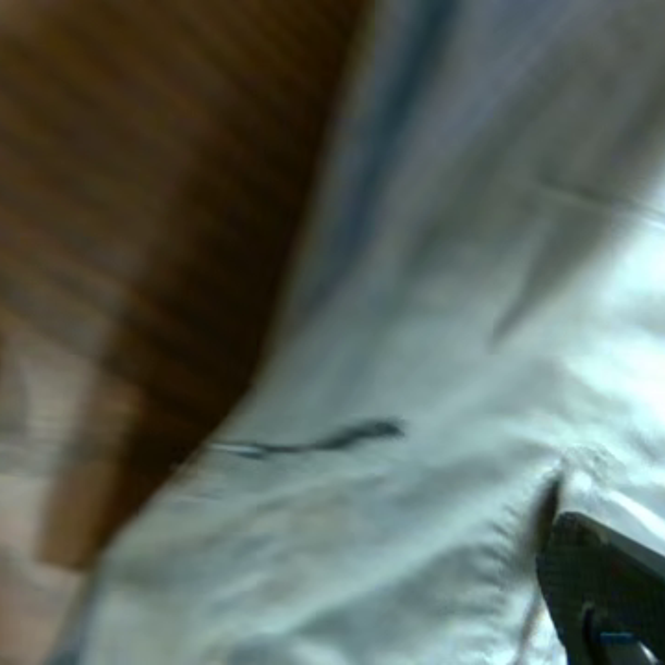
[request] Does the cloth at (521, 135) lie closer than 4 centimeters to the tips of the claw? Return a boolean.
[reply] false
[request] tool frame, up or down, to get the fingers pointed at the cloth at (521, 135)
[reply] up
